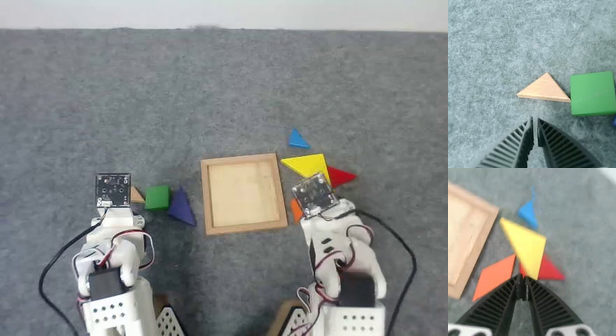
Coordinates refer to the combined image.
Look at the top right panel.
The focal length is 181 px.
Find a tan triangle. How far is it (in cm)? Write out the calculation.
Pixel: (543, 89)
Edges: (543, 99), (546, 72)
Size in the image = sqrt((546 - 543)**2 + (99 - 72)**2) = 27 px
True size ~ 2.7 cm
Depth = focal length * true size / size in the image = 181 * 2.7 / 27 = 18.1 cm
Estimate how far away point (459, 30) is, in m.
0.208
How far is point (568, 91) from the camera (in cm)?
17.4
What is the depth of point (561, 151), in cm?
9.5
